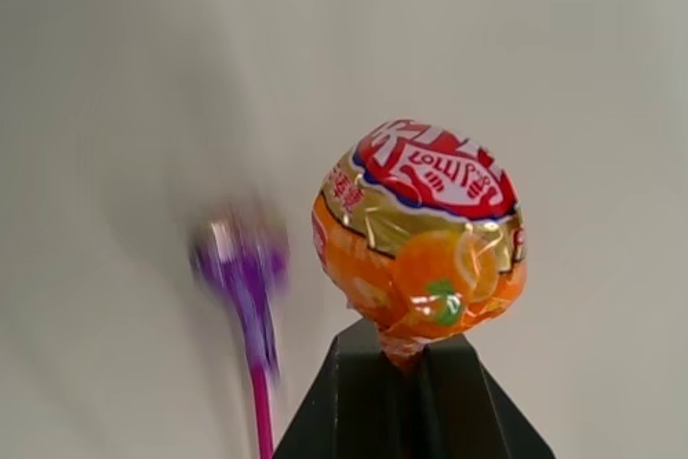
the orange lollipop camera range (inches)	3
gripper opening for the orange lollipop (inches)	1
